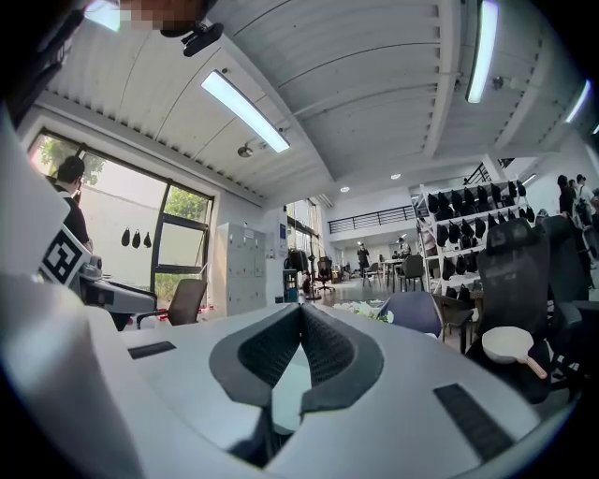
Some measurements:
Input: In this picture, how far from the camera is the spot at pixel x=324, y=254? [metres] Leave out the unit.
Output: 4.68
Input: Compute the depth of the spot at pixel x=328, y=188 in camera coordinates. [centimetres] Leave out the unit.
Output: 279
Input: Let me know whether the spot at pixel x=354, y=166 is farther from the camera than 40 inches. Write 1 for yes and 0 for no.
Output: 1
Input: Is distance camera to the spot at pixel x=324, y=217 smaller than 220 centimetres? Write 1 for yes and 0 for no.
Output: 0
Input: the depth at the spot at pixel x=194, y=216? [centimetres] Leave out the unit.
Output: 235
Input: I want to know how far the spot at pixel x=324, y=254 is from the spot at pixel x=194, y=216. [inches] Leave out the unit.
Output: 150
